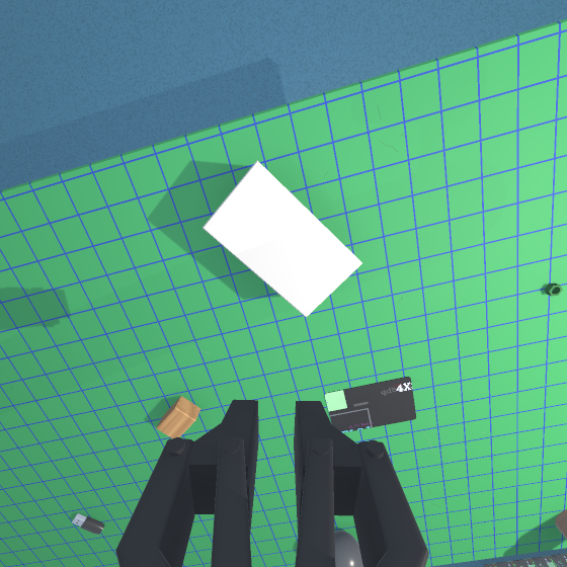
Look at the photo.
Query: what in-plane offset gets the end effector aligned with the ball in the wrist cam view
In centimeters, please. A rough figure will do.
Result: Shift it 7 centimetres right and 30 centimetres down.
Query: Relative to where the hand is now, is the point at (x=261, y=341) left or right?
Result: My answer: left.
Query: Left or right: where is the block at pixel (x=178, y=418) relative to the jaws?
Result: Left, as far as I can tell.
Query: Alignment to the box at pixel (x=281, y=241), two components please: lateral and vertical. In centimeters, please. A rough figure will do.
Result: 0 centimetres right and 5 centimetres up.
